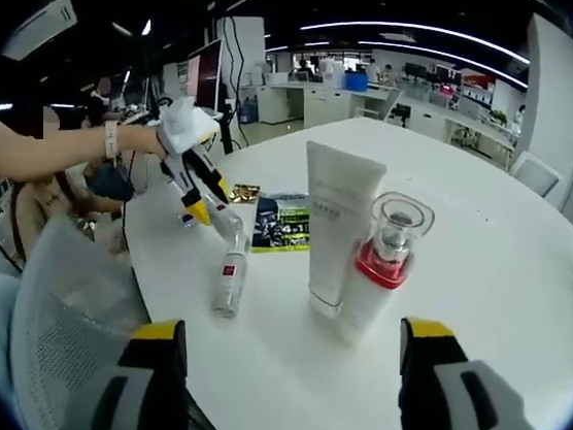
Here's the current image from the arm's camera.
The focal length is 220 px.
larger camera distance the red collar seen at (382, 263) or the white tube seen at (338, 227) = the white tube
real distance the white tube seen at (338, 227) to the red collar seen at (382, 263) = 4.3 centimeters
viewer distance to the surface at (251, 257) = 31.3 centimeters
farther item, the surface at (217, 208) vs the surface at (194, 73) = the surface at (194, 73)
the surface at (415, 231)-the surface at (245, 105) closer to camera = the surface at (415, 231)
camera range to the surface at (274, 354) = 19.6 centimeters
